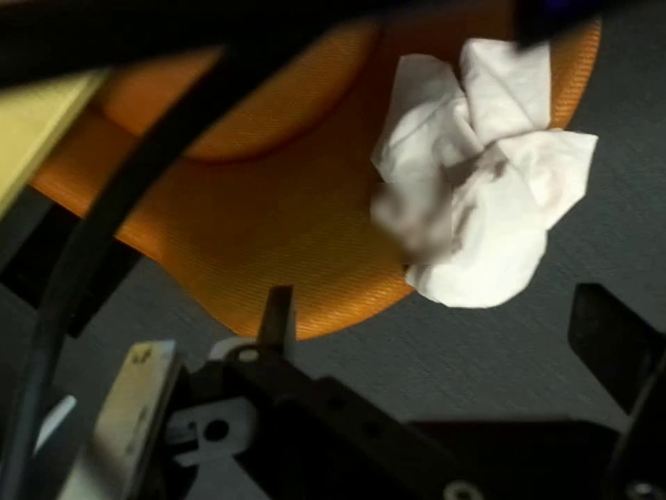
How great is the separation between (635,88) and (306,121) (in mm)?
977

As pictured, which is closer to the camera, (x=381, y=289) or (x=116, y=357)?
(x=381, y=289)

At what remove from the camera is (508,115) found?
1.409 feet

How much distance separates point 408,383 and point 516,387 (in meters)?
0.303

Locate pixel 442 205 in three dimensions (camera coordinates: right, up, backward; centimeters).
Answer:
(9.4, 3.8, -43.5)

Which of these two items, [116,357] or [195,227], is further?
[116,357]

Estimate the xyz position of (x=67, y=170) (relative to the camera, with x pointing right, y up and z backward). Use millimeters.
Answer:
(-323, 97, -629)

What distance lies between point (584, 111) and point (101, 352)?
1.424 m

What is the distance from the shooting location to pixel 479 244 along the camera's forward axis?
410 millimetres

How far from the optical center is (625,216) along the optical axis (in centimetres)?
133.0

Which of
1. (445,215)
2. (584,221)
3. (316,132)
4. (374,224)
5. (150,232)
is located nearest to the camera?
(445,215)

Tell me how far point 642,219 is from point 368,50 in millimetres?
982

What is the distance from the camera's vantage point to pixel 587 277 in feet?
4.448

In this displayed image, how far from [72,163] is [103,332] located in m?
0.877

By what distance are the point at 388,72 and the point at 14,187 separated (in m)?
0.472

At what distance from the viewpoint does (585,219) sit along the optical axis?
1333 mm

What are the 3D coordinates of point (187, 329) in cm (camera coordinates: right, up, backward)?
(-39.6, -21.7, -140.0)

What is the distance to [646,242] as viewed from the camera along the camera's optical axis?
4.396 feet

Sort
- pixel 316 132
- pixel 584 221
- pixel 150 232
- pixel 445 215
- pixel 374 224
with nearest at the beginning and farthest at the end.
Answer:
pixel 445 215 → pixel 374 224 → pixel 150 232 → pixel 316 132 → pixel 584 221

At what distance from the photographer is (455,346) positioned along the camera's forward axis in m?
1.397

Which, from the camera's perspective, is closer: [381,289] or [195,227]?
[381,289]

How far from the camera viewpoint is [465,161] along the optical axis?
0.431 metres

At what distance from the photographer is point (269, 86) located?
2.536 ft
